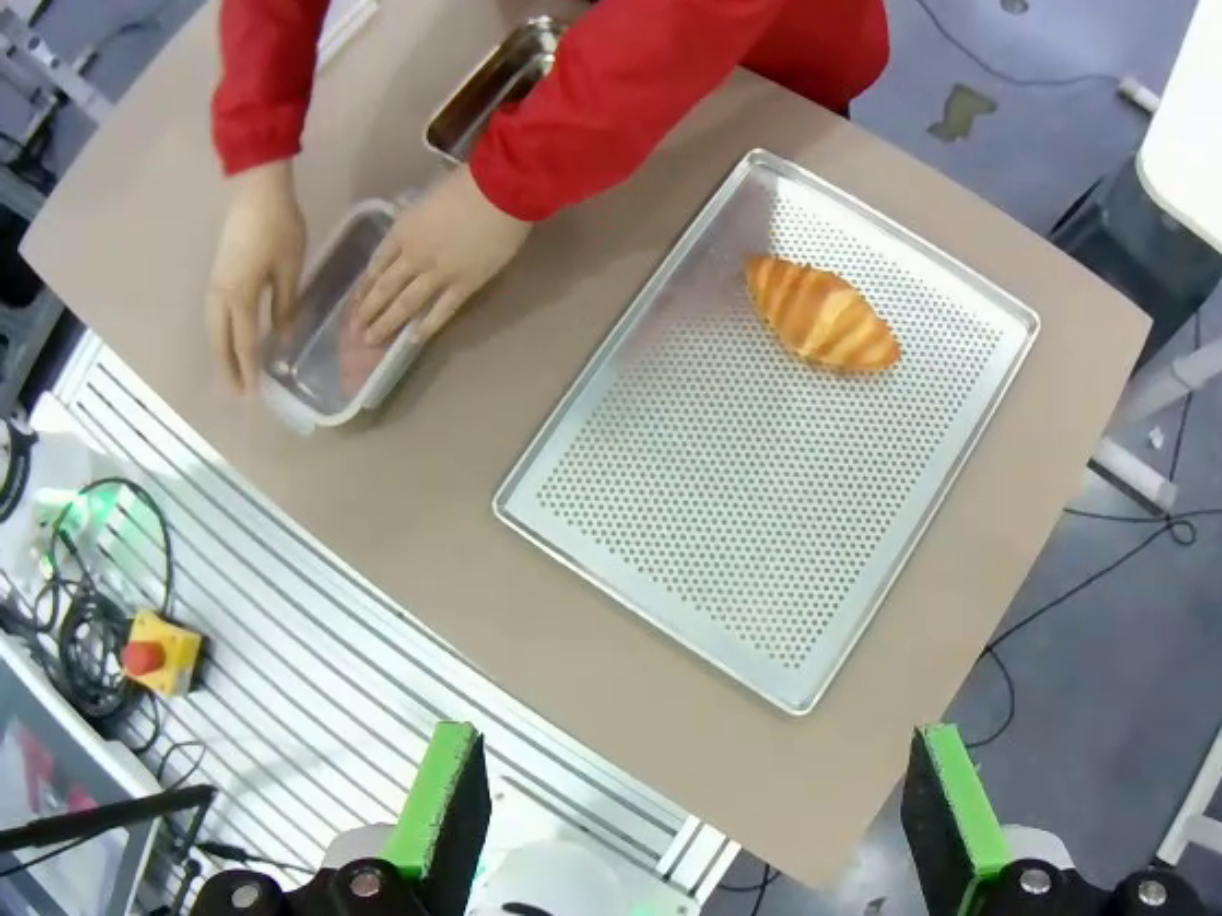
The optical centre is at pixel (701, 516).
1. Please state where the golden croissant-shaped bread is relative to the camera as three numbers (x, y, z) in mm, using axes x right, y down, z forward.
[95, -161, 612]
